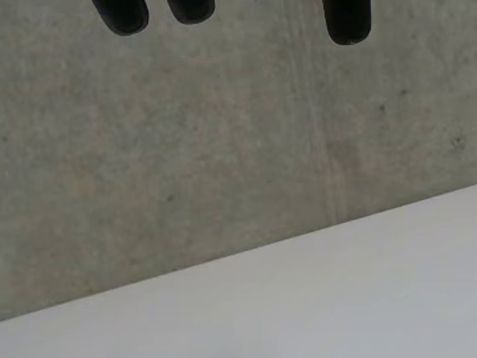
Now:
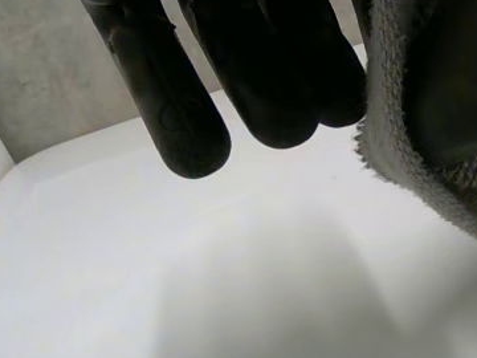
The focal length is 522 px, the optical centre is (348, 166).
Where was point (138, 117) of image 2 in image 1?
[37, 314]
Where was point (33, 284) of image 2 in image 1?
out of view
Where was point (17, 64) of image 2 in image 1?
out of view
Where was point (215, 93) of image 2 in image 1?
[110, 294]
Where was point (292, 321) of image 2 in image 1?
out of view
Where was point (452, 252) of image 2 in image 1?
out of view
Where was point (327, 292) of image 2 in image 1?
out of view
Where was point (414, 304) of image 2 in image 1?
out of view
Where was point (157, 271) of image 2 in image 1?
out of view
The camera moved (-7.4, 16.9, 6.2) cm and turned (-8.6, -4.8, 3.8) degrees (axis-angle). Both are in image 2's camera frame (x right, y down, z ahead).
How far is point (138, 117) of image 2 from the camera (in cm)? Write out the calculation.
In image 1: (37, 314)
Lens distortion: small
Corrected for the turn = (37, 314) rotated by (8.6, 4.8, -3.8) degrees = (109, 245)
Disparity in y = 245 - 117 = 128 px
Pixels from centre = 245 - 166 = 79 px
Depth = (focal length * move down - pixels from centre * move ahead) / disparity = (522 * 16.9 - 79 * 6.2) / 128 = (8821.8 - 489.8) / 128 = 8332 / 128 = 65.1 cm
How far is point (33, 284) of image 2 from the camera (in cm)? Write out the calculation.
In image 1: out of view, so can't triangulate
Estimated depth ≈ 30.9 cm
